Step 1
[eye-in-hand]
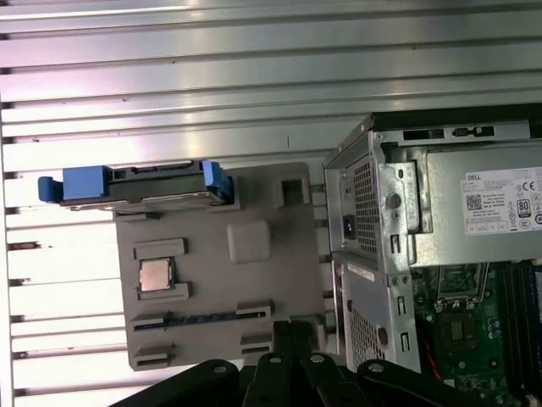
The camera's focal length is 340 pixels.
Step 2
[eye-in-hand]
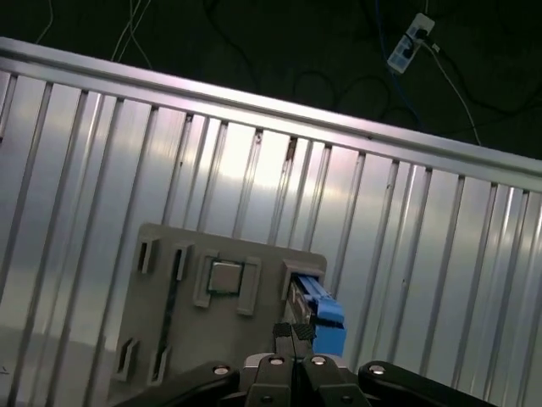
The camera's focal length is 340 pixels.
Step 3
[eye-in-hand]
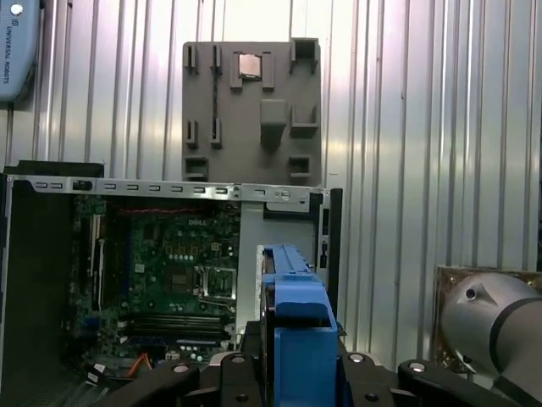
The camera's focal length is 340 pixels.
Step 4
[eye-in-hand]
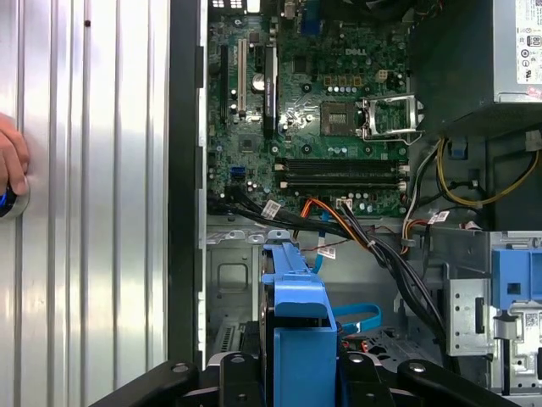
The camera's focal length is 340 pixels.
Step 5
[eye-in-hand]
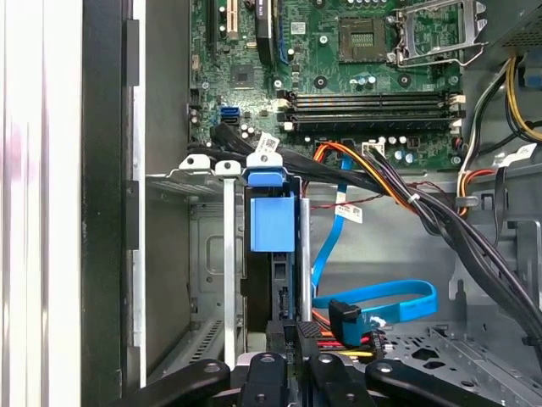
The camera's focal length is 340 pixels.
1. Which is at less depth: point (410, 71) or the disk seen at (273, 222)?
The disk seen at (273, 222).
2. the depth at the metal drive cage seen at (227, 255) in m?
About 0.166 metres.
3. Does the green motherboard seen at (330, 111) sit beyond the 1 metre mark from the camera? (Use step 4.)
No.
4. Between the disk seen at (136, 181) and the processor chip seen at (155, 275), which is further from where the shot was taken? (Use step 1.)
The processor chip.
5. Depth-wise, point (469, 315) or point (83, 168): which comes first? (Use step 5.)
Point (83, 168).
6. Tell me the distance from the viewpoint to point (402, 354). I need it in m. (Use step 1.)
About 0.202 metres.
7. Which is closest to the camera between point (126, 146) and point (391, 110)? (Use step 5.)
Point (126, 146).
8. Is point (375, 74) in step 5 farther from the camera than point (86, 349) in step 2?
No.
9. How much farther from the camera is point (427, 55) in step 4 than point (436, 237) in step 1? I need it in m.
0.157 metres.
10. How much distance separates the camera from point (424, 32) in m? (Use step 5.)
About 0.300 metres.
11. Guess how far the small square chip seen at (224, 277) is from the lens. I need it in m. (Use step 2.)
About 0.355 metres.
